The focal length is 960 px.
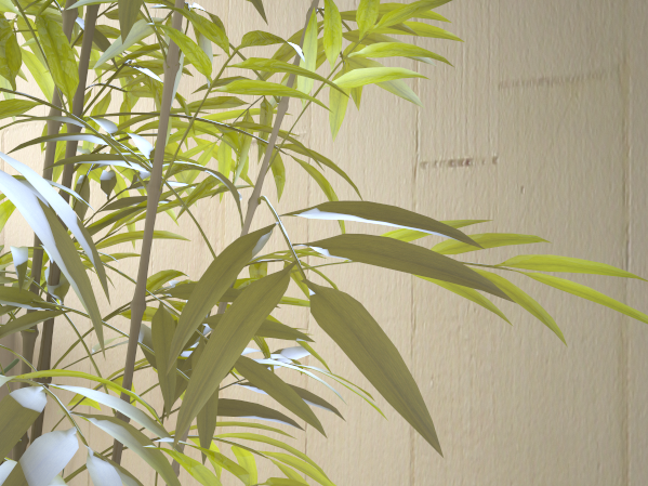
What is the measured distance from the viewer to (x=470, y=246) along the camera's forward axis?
0.66m

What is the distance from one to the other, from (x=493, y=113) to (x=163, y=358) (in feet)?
1.82

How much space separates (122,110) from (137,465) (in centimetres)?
83

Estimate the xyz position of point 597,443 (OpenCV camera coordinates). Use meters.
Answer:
(0.27, 0.20, 0.96)

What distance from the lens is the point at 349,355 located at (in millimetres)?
457

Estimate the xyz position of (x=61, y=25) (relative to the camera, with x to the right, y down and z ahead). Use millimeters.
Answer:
(-234, -193, 836)

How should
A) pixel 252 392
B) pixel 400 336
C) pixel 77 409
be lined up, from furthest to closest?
1. pixel 77 409
2. pixel 252 392
3. pixel 400 336

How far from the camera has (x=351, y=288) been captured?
1.20 meters

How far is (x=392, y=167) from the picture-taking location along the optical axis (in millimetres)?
1159

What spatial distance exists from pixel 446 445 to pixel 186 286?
1.68ft

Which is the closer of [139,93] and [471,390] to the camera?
[139,93]

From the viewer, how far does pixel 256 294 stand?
0.49 m

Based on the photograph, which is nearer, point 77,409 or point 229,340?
point 229,340

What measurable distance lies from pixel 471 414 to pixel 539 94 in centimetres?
35

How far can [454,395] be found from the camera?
1.09 meters

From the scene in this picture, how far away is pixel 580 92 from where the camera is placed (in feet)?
3.21

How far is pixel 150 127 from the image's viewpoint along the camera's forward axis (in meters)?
0.86

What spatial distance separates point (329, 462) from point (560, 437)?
1.12 ft

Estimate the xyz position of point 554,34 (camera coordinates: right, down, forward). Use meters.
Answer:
(0.24, -0.22, 1.00)

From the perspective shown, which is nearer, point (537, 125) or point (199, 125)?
point (199, 125)

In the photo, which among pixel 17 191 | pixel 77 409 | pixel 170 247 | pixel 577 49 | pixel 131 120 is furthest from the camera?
pixel 77 409

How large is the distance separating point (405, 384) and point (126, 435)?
0.61 ft

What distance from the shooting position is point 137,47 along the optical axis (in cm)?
92
